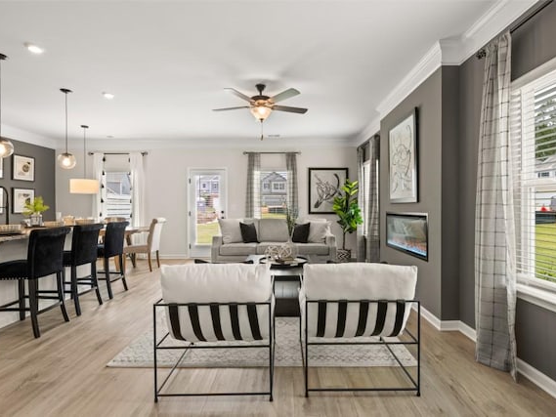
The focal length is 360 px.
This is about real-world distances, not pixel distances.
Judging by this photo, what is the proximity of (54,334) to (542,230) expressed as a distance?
4.17 metres

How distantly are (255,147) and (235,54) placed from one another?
4476 mm

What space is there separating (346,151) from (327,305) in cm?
613

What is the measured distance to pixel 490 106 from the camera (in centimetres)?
262

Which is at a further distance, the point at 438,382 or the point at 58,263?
the point at 58,263

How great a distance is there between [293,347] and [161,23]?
289 centimetres

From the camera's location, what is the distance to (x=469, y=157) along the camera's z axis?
122 inches

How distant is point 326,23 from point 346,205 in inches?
184

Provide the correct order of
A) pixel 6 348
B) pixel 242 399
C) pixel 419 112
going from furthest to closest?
pixel 419 112
pixel 6 348
pixel 242 399

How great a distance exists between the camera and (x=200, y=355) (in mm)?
2834

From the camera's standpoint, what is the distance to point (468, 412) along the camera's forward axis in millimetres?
2002

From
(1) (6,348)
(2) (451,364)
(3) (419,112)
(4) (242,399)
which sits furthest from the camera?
(3) (419,112)

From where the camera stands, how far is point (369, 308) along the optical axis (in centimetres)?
222

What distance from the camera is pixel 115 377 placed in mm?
2520

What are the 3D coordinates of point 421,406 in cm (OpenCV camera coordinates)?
(84, 116, 207)

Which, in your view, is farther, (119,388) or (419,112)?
(419,112)

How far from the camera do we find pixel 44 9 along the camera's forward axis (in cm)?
275

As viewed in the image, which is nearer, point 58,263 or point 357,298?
point 357,298

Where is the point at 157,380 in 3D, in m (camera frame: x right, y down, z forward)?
(-0.82, 1.17, 2.45)

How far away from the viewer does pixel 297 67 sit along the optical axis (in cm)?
387

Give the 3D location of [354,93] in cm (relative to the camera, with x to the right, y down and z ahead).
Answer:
(102, -154, 475)

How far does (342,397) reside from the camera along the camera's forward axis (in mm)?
2190

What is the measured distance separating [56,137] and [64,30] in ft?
18.4
